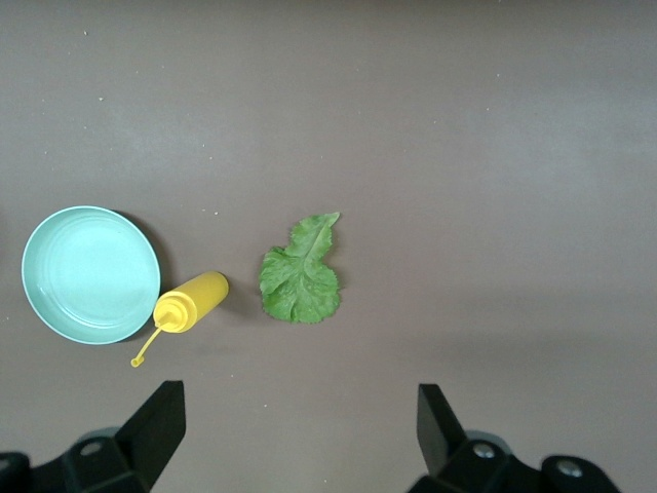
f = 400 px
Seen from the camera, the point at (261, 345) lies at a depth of 58 cm.
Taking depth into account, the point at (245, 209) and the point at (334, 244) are 13 cm apart.
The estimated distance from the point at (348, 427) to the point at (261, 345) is 18 cm.
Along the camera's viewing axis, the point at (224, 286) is 55 cm out.
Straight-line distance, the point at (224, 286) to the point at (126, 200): 19 cm.
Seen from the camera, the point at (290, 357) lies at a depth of 58 cm.
